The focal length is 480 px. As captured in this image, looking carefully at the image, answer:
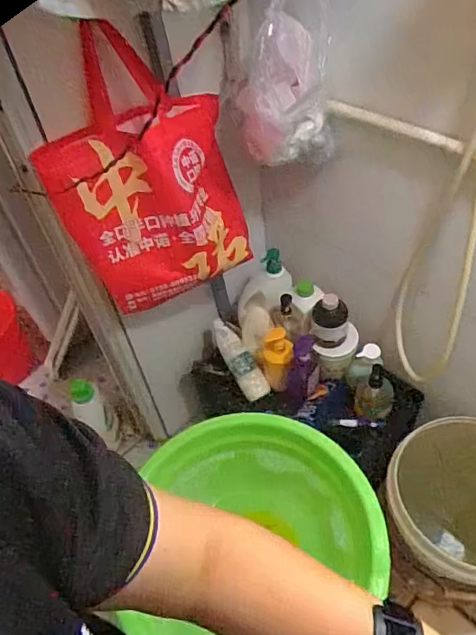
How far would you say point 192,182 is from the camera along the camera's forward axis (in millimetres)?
873

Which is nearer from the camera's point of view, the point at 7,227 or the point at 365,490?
the point at 365,490

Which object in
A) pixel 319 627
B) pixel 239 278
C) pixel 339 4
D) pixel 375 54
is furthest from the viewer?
pixel 239 278

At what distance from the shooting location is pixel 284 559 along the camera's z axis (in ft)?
1.154

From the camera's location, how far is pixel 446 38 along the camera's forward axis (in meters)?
0.741

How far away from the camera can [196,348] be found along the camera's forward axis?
1.297 metres

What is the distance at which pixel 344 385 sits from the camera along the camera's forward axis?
45.39 inches

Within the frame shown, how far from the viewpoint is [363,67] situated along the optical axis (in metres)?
0.821

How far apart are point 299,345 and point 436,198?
441 millimetres

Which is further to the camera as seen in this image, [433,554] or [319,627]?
[433,554]

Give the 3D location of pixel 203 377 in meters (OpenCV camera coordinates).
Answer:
(-0.092, 0.162, 1.309)

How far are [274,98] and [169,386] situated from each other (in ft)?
2.714

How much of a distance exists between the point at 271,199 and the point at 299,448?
0.579 metres

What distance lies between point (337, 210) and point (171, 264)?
0.393 metres

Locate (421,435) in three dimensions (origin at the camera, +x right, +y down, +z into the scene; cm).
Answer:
(39.8, 25.6, 105.1)

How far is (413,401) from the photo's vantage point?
111.0cm

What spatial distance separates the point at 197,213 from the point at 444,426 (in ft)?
2.221

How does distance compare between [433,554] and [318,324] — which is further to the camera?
[318,324]

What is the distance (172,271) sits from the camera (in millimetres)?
952

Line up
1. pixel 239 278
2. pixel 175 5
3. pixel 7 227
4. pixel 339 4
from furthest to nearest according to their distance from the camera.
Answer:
pixel 7 227 > pixel 239 278 > pixel 339 4 > pixel 175 5

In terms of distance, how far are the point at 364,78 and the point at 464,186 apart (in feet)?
0.820

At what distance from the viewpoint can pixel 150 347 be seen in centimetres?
131.5

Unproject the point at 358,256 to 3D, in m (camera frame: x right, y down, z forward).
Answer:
(0.284, -0.144, 1.141)
